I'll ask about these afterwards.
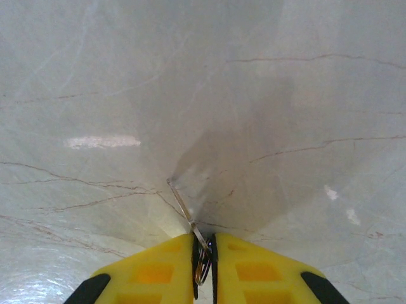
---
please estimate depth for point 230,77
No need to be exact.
6 cm
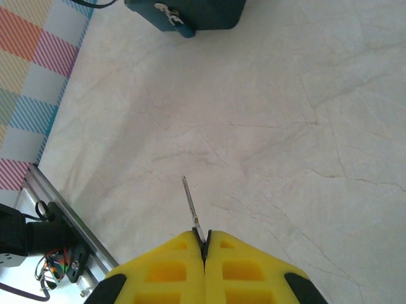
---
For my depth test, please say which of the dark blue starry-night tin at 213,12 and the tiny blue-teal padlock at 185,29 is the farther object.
The tiny blue-teal padlock
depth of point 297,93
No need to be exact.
26 cm
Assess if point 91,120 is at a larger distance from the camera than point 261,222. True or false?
True
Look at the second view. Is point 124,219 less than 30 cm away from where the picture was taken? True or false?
False
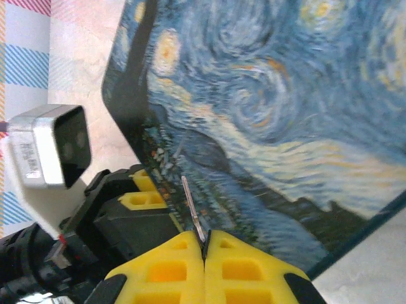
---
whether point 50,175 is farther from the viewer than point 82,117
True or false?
False
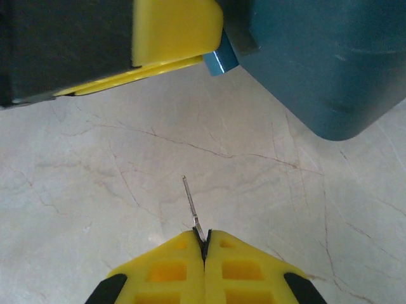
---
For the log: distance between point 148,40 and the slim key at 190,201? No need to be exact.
10 cm
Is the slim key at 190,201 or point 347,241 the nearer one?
Point 347,241
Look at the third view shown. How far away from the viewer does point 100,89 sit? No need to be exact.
37 cm
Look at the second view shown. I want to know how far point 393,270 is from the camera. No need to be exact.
19 cm
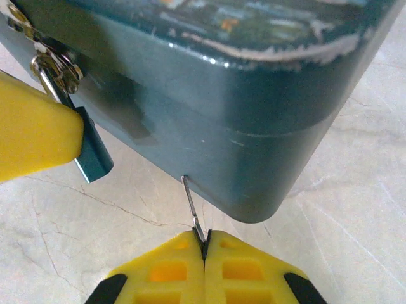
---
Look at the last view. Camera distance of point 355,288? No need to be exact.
11 cm
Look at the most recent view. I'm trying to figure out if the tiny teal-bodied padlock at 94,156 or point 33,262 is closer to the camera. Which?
The tiny teal-bodied padlock at 94,156
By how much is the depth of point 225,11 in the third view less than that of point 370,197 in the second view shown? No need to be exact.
11 cm
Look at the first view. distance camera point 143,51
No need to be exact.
6 cm
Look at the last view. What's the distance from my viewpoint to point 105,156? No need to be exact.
9 cm
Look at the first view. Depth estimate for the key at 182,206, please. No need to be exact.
8 cm
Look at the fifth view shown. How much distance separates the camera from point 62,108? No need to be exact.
7 cm
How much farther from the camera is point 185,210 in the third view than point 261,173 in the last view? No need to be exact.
5 cm
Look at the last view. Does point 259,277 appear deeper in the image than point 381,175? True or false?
False
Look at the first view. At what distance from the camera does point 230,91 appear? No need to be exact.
6 cm
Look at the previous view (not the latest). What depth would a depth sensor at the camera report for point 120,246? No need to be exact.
17 cm
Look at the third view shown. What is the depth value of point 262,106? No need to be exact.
9 cm
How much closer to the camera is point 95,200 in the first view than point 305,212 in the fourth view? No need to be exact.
4 cm
